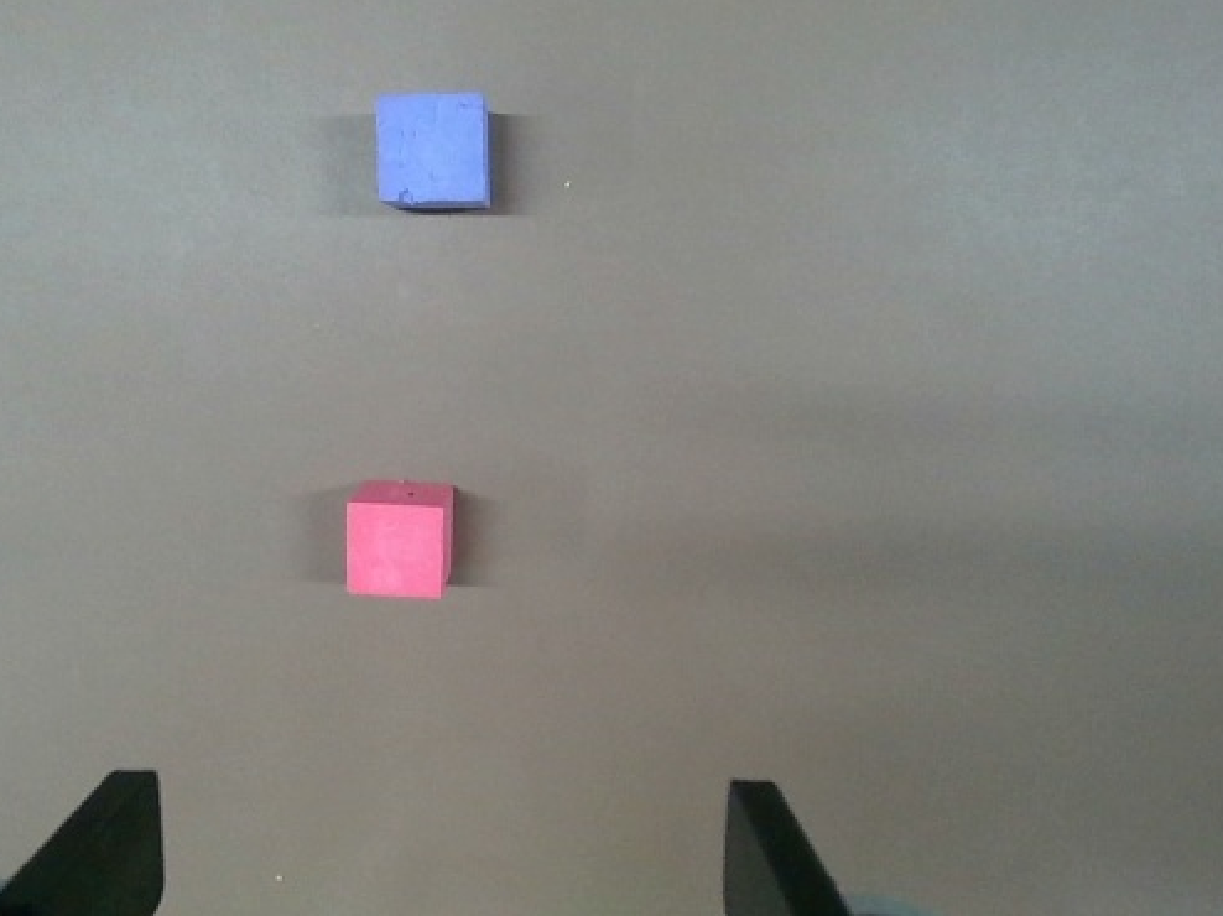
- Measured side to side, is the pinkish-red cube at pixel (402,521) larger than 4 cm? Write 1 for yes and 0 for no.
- 1
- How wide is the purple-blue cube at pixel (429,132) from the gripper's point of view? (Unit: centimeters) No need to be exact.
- 6 cm
